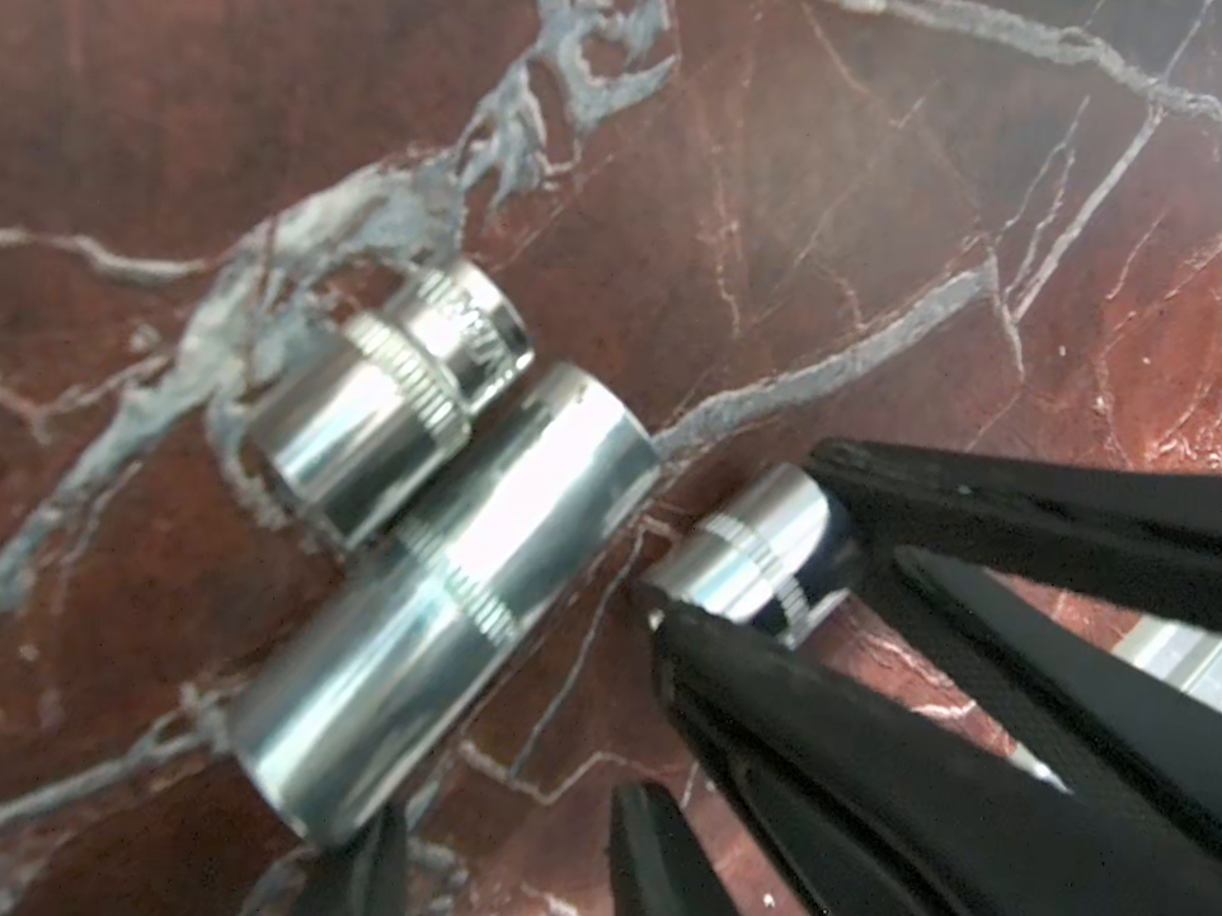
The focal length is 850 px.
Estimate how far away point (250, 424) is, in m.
0.084
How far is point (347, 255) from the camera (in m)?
0.087
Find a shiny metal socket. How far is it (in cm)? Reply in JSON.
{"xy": [349, 707], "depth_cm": 7.9}
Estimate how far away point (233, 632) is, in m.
0.087
